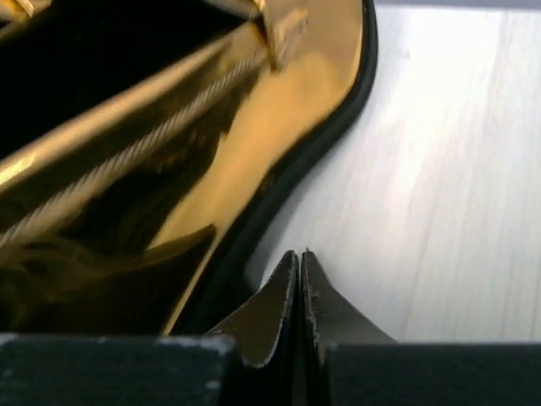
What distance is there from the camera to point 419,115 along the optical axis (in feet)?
0.566

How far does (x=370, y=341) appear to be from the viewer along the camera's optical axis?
7.8 cm

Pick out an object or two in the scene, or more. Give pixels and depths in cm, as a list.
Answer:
- gold shoe (166, 106): 10.4 cm
- top board (478, 164): 15.6 cm

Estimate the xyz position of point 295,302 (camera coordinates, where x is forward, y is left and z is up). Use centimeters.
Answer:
(10.9, -0.6, -2.4)

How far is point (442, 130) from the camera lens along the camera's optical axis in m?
0.166

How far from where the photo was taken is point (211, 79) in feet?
0.377

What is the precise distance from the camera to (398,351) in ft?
0.107

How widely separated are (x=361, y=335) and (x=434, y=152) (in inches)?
4.02

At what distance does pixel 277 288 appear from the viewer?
11.0 cm

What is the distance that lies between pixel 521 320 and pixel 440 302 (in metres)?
0.024

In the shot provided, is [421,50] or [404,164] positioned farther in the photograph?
[421,50]

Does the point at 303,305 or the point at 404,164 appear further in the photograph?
the point at 404,164

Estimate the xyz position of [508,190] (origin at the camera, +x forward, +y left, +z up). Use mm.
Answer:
(148, -81, 4)

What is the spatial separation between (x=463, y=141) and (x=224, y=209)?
0.094 m

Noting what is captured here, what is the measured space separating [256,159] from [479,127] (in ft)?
0.288

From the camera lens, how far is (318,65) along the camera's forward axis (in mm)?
159

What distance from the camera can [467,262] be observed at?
0.140 meters

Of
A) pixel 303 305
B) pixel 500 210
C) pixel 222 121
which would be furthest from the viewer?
pixel 500 210
